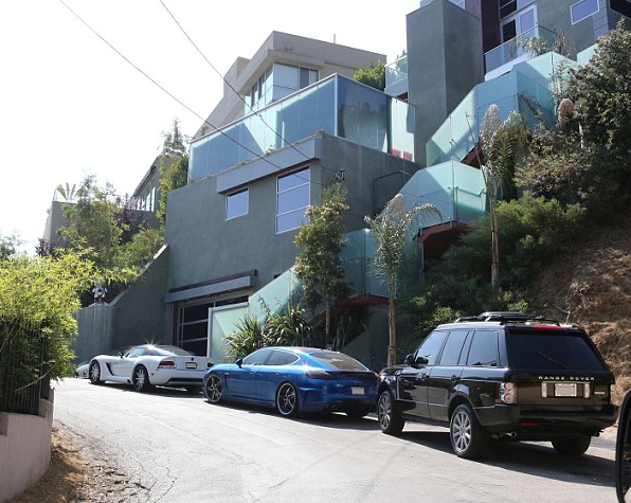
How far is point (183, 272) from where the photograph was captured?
2992 centimetres

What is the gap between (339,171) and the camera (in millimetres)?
23537

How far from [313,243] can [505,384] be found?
36.5 ft

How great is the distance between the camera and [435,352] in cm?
1037

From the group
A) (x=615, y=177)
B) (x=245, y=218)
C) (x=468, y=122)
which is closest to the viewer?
(x=615, y=177)

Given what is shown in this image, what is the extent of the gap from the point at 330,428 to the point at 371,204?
13268mm

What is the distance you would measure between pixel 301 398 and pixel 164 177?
33149 mm

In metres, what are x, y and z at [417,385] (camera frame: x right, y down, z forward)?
(1.56, 2.05, 10.41)

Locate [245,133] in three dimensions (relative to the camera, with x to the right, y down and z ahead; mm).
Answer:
(-2803, -4680, 27366)

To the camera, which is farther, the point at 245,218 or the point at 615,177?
the point at 245,218

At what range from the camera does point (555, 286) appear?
16.3m

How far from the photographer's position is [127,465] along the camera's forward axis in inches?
329

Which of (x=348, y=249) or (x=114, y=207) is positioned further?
(x=114, y=207)

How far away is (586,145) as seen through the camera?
1806 cm

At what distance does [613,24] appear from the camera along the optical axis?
2659 centimetres

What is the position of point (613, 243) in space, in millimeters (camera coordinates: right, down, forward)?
(7205, -205, 16502)

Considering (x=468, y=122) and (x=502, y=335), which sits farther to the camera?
(x=468, y=122)

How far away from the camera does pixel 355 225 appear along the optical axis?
23.4 meters

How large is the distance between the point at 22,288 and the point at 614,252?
45.0ft

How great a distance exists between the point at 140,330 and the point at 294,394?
18902mm

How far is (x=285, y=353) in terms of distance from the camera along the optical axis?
1360 cm

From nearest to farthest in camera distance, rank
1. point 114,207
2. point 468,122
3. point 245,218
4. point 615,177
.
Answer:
point 615,177 → point 468,122 → point 245,218 → point 114,207

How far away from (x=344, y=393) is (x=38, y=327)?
6569mm
